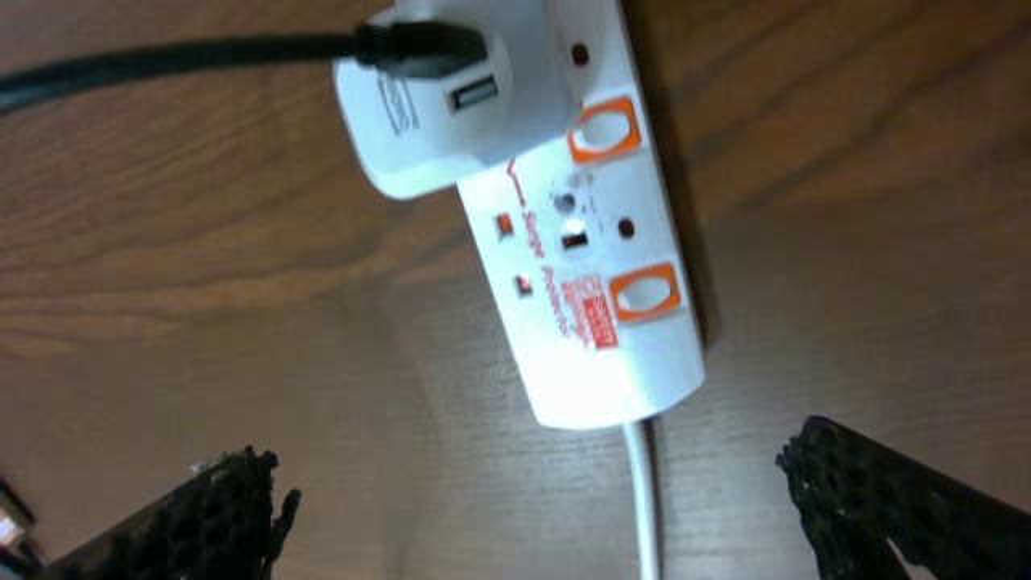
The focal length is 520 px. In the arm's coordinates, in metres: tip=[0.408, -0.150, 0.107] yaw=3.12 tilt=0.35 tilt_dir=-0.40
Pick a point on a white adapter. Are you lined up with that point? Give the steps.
White adapter: at (438, 129)
Going straight down, the gripper lands at: (599, 314)
Offset right in the picture ≈ -0.040 m
Offset up in the picture ≈ 0.060 m
Picture right, in the arm's axes = (cos(yaw), sin(yaw)) = (cos(3.12), sin(3.12)) = (-1.000, 0.022)
Picture up, in the arm's axes = (-sin(yaw), cos(yaw)) = (-0.022, -1.000)
Move = offset right × picture right + offset up × picture up = -0.040 × (-1.000, 0.022) + 0.060 × (-0.022, -1.000) = (0.039, -0.061) m
Target = tip + move = (0.408, -0.150) + (0.039, -0.061) = (0.447, -0.211) m
Distance to move = √(0.039² + (-0.061)²) = 0.072 m
Lined up (within 0.02 m)? 0.072 ≥ 0.02, so no
